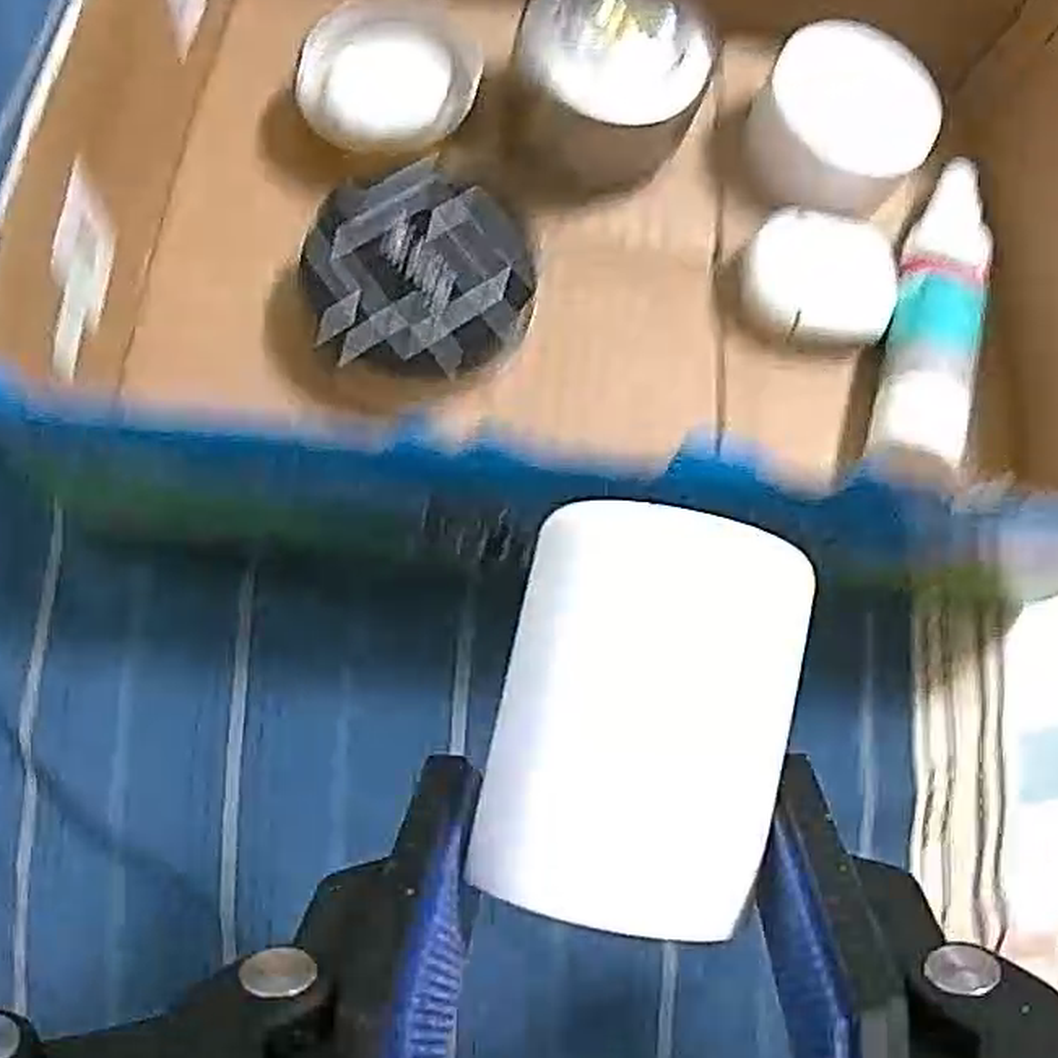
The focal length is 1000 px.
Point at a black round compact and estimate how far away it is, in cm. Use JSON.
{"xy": [418, 270], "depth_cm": 30.0}
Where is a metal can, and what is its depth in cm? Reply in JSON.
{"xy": [616, 57], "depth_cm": 31.5}
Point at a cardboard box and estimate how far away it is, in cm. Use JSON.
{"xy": [137, 337], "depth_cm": 30.1}
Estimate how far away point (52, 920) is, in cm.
25.5
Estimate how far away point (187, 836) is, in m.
0.272
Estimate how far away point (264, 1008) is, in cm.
7.1
